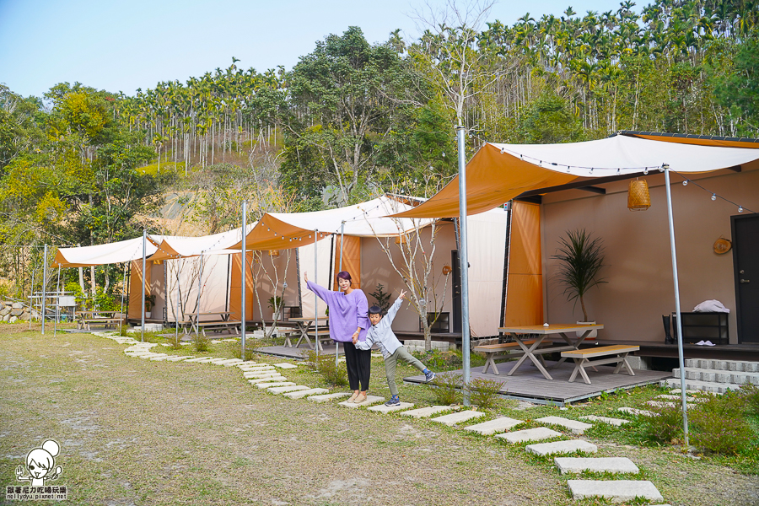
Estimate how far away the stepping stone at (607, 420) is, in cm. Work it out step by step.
Opposite edges: (580, 416), (627, 423)
Actual size ≈ 34.3 cm
Apparent size = √((627 - 580)² + (423 - 416)²) = 48 px
Focal length ≈ 550 px
Depth = focal length × actual size / apparent size = 550 × 34.3 / 48 = 393.0 cm
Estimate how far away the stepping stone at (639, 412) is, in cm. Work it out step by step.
Opposite edges: (617, 408), (655, 415)
Actual size ≈ 30.1 cm
Apparent size = √((655 - 617)² + (415 - 408)²) = 39 px
Depth = focal length × actual size / apparent size = 550 × 30.1 / 39 = 424.5 cm
